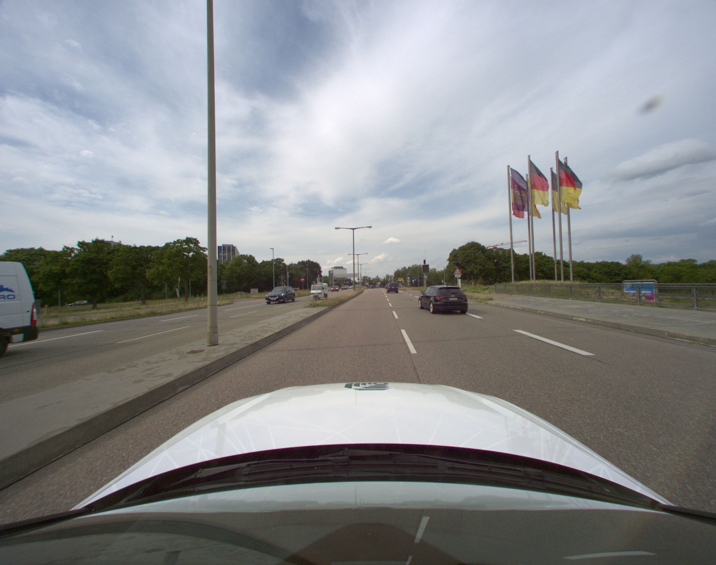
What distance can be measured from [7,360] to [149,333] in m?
3.25

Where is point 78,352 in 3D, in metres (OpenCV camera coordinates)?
(-7.45, 1.85, 7.02)

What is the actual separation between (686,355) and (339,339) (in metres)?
7.53

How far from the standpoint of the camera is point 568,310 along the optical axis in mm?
12136

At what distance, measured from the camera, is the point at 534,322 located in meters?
10.2

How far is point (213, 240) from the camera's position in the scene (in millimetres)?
5831

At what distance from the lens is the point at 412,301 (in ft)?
74.4

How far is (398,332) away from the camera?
832cm

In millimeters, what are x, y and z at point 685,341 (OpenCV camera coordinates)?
(8036, 1491, 6682)

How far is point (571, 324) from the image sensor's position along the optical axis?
9.76 meters

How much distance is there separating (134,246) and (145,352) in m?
54.1

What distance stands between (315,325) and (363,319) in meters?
2.34

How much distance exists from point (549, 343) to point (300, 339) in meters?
6.46

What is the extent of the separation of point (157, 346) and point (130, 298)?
293 ft

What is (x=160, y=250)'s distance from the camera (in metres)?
41.4

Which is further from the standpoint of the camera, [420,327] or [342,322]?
[342,322]

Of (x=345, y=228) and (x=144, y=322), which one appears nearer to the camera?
(x=144, y=322)

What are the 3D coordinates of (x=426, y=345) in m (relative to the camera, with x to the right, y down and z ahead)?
(1.56, 1.56, 6.58)

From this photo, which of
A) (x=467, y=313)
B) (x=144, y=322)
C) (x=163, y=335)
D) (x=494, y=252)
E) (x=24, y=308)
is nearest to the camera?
(x=24, y=308)

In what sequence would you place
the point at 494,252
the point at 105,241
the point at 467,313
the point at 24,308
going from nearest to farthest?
the point at 24,308 → the point at 467,313 → the point at 105,241 → the point at 494,252

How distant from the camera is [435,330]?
8474 millimetres

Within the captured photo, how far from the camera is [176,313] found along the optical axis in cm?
1997
